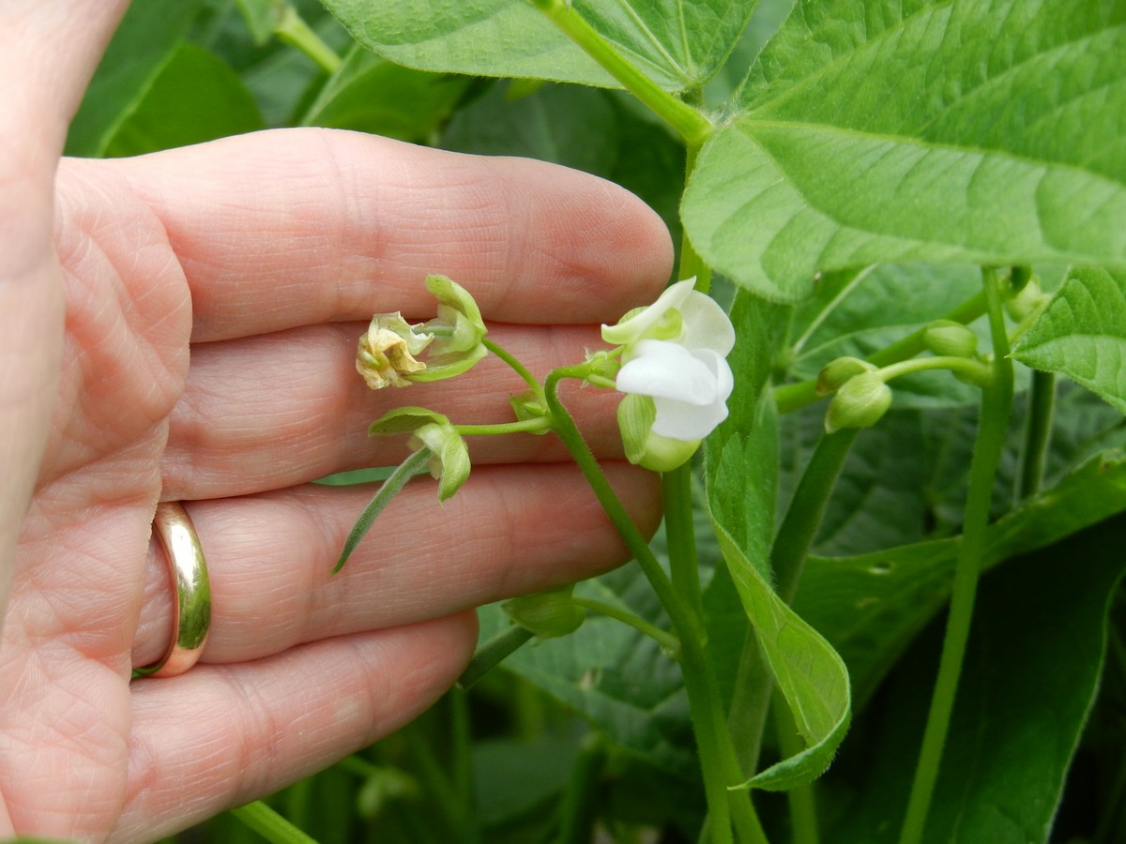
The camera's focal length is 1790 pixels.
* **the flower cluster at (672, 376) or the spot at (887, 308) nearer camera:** flower cluster at (672, 376)
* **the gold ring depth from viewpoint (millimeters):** 233
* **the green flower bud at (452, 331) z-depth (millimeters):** 204
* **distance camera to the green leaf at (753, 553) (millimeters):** 202
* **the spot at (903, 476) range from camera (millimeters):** 283
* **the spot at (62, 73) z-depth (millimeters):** 191
